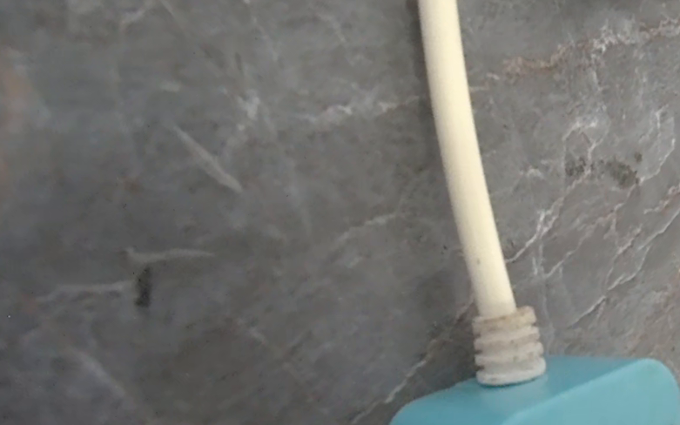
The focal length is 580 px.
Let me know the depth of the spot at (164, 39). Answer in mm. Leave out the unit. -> 104
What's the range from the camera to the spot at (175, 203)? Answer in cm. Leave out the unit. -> 10.0
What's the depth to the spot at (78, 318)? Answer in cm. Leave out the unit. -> 9.3
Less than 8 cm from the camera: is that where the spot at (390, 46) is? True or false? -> false
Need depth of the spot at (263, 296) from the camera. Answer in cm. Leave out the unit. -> 10.2
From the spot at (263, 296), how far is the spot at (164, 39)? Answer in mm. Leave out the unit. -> 38
